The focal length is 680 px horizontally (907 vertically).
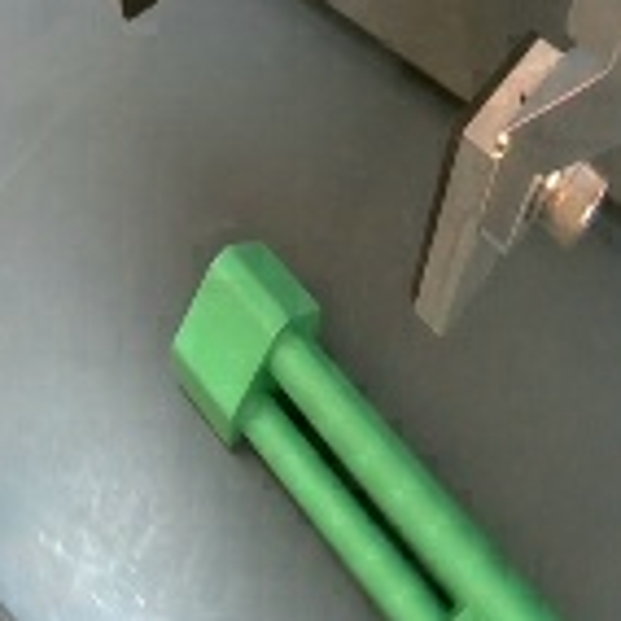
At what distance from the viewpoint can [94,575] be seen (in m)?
0.20

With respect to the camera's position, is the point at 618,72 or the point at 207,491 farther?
the point at 207,491

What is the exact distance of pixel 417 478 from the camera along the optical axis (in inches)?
7.34

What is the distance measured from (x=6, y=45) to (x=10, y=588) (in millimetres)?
167

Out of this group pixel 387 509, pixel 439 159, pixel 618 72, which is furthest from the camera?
pixel 439 159

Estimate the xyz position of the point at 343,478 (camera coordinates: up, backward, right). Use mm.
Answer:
(-38, -213, 10)

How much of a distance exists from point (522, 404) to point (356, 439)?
0.07 metres

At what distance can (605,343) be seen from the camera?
0.792 ft

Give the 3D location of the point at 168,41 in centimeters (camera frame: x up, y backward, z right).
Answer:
(8.5, -27.8, -6.0)

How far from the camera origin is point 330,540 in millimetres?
197

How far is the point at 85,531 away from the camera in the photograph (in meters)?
0.20

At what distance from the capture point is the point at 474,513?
0.21 m

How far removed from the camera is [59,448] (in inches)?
8.23

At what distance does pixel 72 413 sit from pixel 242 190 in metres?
0.09

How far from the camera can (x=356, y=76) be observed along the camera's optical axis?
279 millimetres

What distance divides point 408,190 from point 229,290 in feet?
0.31

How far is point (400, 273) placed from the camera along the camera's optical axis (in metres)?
0.24

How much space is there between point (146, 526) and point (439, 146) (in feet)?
0.50

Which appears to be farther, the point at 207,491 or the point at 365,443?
the point at 207,491

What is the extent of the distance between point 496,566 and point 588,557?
0.05 m

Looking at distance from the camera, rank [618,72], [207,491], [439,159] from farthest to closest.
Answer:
[439,159] > [207,491] > [618,72]

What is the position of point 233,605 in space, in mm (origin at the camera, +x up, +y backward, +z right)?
(-63, -198, -22)

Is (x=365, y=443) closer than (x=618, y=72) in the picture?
No
